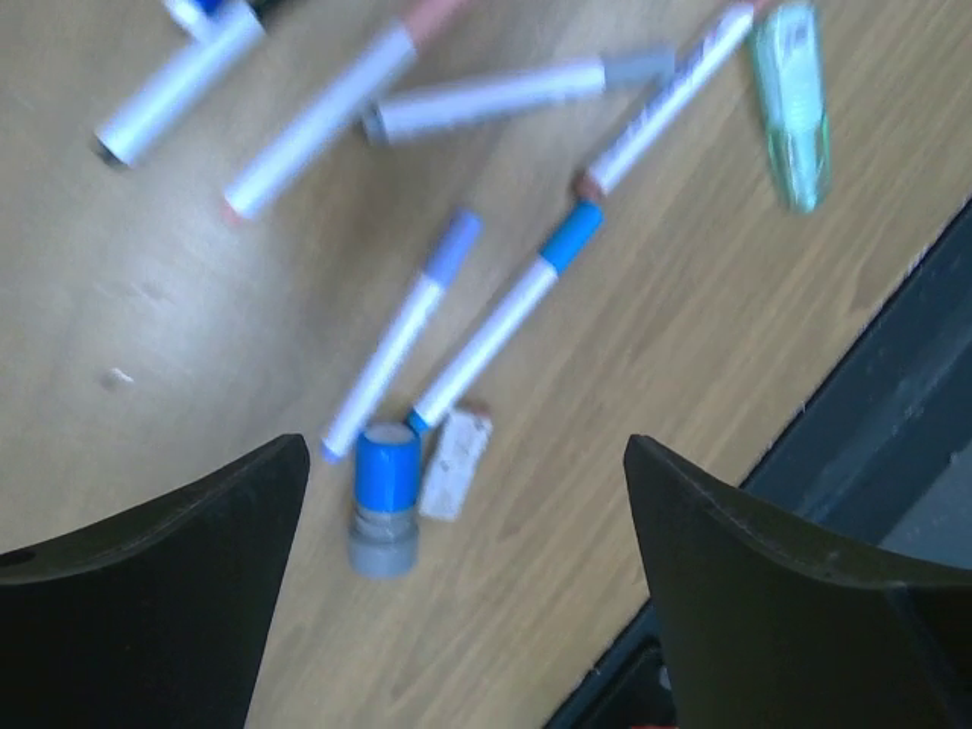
Width across the blue cap at (389,447), please. Give it in m. Roughly is fine. 0.03 m
How long is it, the blue cap at (389,447) (m)? Roughly is fine. 0.04 m
Work out how far the blue cap at (389,447) is from the camera's viewpoint. Give it in m. Roughly is fine. 0.25 m
